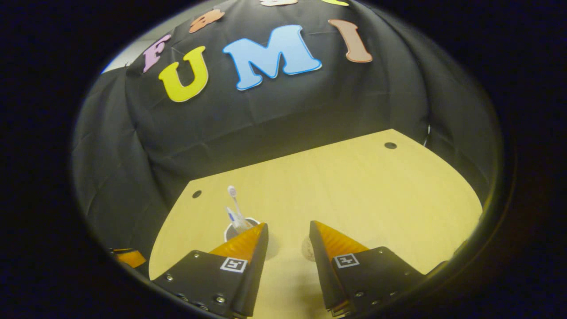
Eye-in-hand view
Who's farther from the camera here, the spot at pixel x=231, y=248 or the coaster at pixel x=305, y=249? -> The coaster at pixel x=305, y=249
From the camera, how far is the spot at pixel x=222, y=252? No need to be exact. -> 8 centimetres
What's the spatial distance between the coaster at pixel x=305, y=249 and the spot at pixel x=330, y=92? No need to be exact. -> 60 centimetres
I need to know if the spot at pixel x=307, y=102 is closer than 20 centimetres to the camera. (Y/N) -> N
